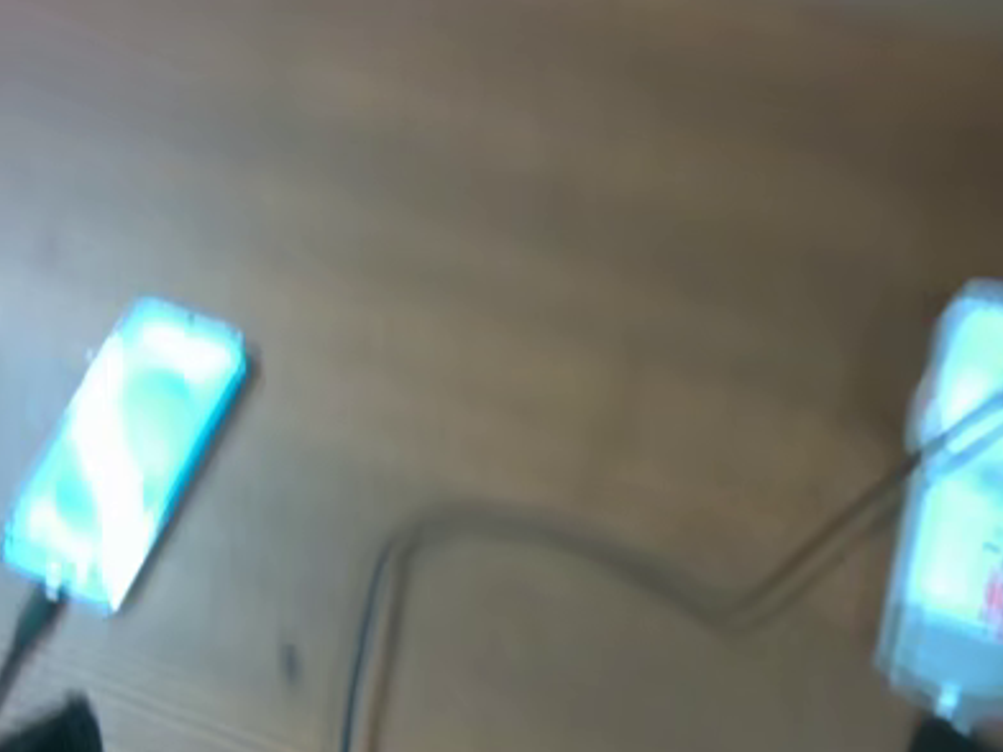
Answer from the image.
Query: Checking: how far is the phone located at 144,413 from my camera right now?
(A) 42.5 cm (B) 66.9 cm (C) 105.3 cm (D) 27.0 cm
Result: A
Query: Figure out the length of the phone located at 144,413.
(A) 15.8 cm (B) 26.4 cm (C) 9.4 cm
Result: A
